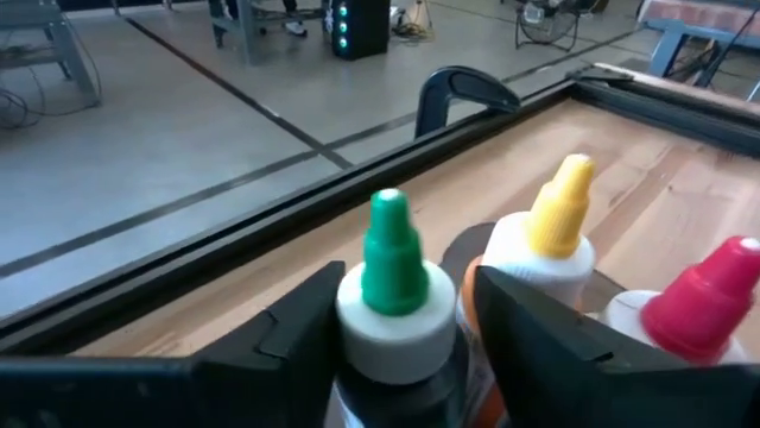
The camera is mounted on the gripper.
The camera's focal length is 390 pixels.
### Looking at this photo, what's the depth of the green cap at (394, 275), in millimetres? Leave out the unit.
77

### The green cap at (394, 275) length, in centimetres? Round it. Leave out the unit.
3

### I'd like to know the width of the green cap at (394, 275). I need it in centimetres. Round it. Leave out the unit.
1

